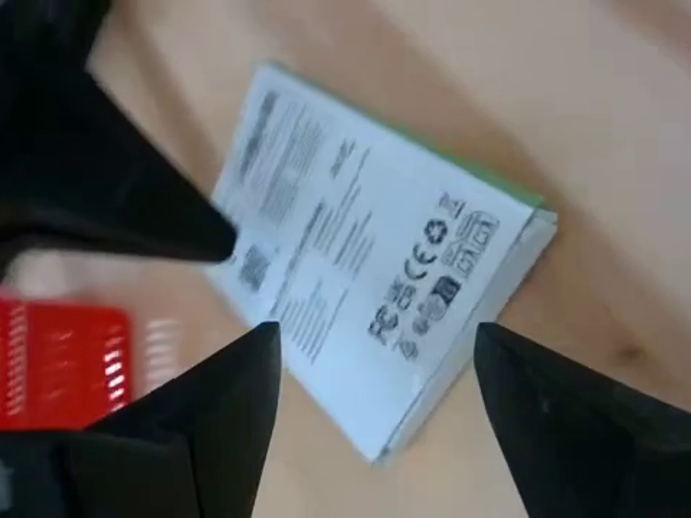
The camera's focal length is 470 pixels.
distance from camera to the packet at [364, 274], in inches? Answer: 6.0 inches.
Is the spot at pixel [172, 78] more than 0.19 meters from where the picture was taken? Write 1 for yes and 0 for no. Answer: 1
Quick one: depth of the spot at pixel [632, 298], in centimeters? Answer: 11.5 centimeters.
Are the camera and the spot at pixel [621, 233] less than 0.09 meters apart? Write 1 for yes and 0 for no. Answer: 0
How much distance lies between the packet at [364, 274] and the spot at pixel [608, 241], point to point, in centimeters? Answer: 7.0 centimeters.
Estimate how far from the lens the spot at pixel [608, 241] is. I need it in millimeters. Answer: 119 millimeters.
